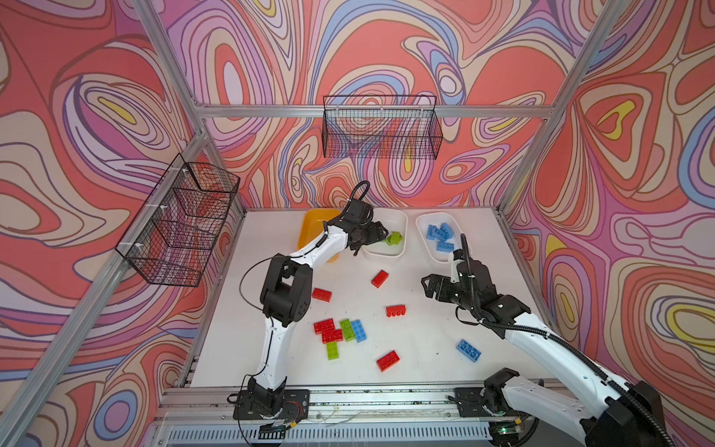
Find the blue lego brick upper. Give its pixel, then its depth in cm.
(432, 232), 111.4 cm
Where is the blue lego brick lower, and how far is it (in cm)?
(443, 234), 111.6 cm
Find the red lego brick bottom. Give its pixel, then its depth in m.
(390, 360), 0.811 m
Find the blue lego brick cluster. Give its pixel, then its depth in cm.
(358, 326), 87.5 cm
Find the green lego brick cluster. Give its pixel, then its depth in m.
(348, 332), 0.862 m
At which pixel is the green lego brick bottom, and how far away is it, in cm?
(332, 348), 83.3 cm
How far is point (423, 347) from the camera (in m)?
0.85
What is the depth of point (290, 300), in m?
0.56
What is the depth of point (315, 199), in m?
1.25
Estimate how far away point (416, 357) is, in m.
0.83
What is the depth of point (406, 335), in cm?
88.3
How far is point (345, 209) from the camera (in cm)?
82.3
